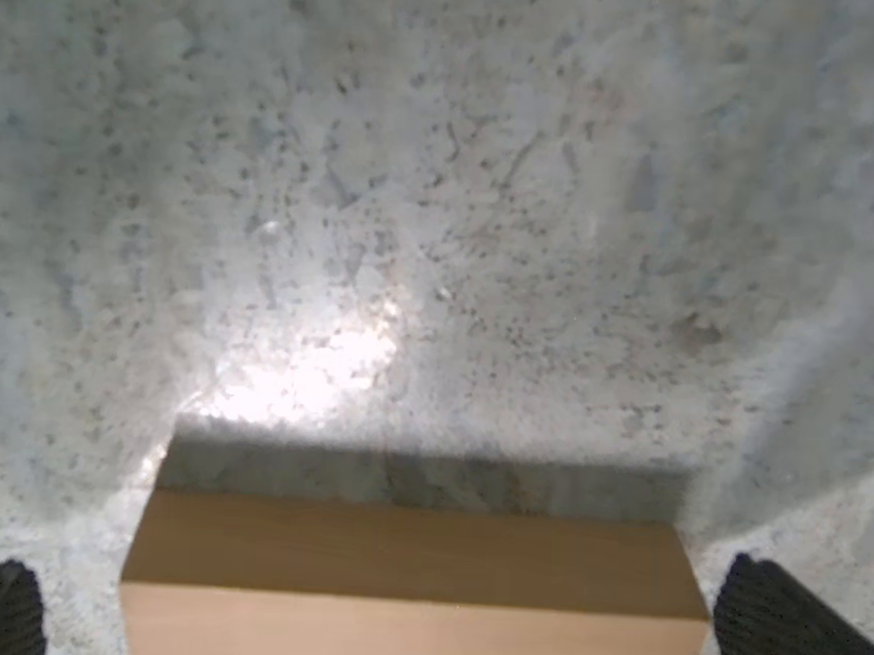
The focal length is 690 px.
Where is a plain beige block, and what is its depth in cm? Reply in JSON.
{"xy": [289, 605], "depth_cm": 9.0}
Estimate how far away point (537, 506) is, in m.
0.100
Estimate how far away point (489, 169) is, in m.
0.079
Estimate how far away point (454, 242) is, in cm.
8.3
